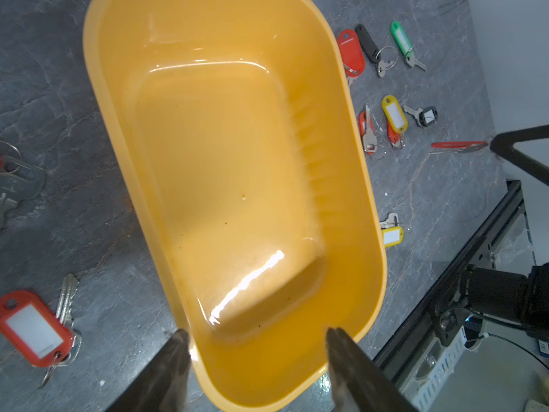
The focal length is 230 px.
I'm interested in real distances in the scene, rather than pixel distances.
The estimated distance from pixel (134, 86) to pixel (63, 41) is 47 mm.
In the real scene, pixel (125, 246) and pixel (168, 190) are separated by 48 mm, point to point.
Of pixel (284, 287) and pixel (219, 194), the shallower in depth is pixel (219, 194).
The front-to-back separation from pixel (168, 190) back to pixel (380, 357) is 125 mm.
